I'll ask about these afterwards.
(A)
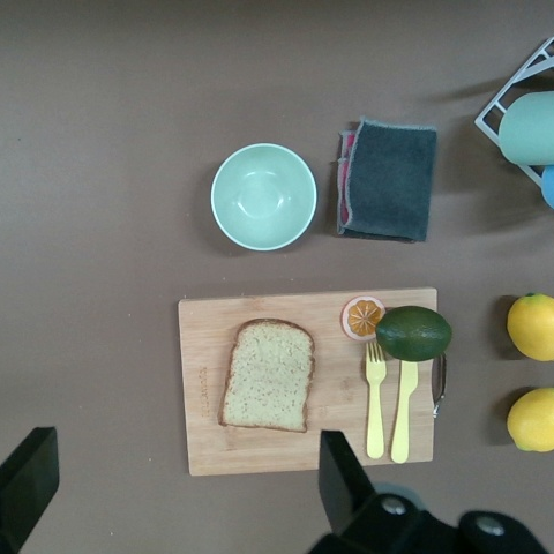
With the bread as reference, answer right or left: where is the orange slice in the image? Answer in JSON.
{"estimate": "right"}
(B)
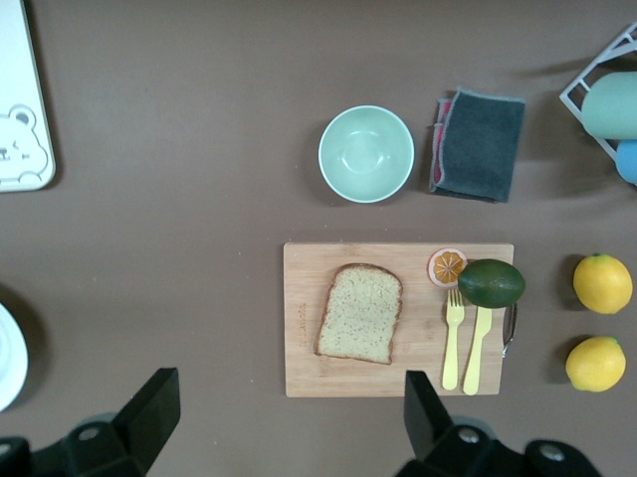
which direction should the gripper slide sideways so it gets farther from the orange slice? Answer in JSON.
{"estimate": "left"}
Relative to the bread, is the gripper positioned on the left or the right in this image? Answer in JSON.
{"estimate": "left"}
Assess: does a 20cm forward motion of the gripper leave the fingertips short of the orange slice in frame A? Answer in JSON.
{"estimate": true}
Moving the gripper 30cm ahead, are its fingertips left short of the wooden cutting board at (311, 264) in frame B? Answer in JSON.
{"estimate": true}
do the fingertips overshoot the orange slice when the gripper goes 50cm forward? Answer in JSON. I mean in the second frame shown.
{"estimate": true}
